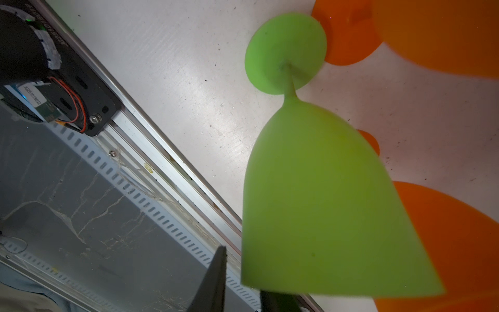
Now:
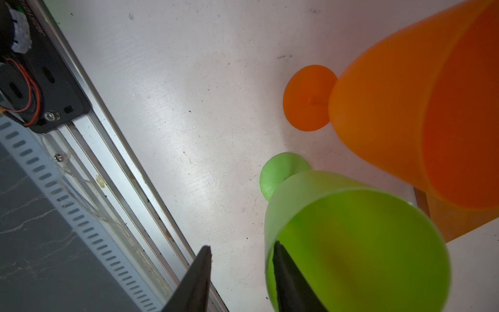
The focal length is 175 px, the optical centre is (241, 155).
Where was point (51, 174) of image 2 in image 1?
[112, 168]
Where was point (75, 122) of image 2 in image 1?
[114, 119]
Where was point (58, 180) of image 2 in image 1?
[118, 172]
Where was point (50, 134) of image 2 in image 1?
[100, 135]
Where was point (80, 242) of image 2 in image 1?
[149, 219]
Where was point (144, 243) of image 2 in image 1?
[197, 216]
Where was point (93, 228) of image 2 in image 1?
[155, 207]
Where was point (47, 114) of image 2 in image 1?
[91, 118]
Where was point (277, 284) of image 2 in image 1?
on the gripper
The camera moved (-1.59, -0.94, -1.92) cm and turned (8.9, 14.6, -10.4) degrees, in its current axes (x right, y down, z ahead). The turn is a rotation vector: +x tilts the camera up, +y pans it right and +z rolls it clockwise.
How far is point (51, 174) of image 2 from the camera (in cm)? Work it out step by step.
In image 1: (112, 168)
Lens distortion: small
Without the rotation = (112, 168) rotated by (-8.9, -14.6, 10.4) degrees = (19, 168)
Disparity in x = 19 - 51 = -32 px
Pixels from centre = 19 - 241 = -222 px
Depth = (focal length * move right - pixels from centre * move ahead) / disparity = (175 * (-1.59) - (-222) * (-1.92)) / (-32) = (-278.25 - 426.24) / (-32) = -704.49 / (-32) = 22.0 cm
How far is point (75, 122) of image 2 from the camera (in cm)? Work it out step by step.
In image 1: (114, 119)
Lens distortion: small
Without the rotation = (114, 119) rotated by (-8.9, -14.6, 10.4) degrees = (45, 109)
Disparity in x = 45 - 75 = -30 px
Pixels from centre = 45 - 241 = -196 px
Depth = (focal length * move right - pixels from centre * move ahead) / disparity = (175 * (-1.59) - (-196) * (-1.92)) / (-30) = (-278.25 - 376.32) / (-30) = -654.57 / (-30) = 21.8 cm
